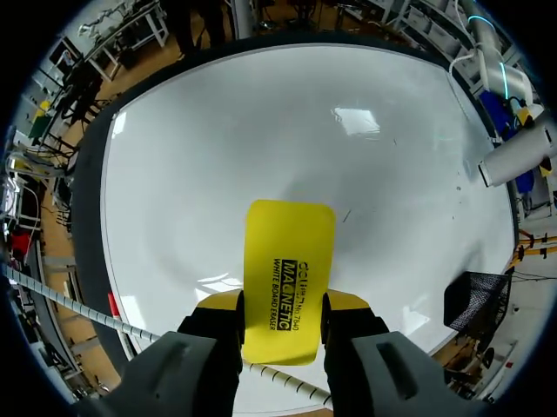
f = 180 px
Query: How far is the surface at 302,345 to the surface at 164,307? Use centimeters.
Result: I get 17.7 centimeters.
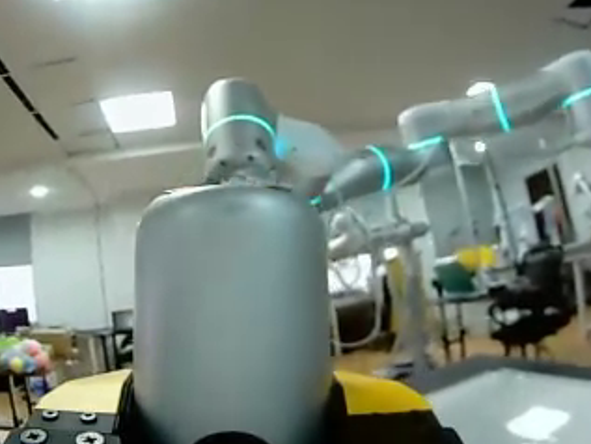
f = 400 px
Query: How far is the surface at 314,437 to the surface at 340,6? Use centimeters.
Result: I get 270.2 centimeters.
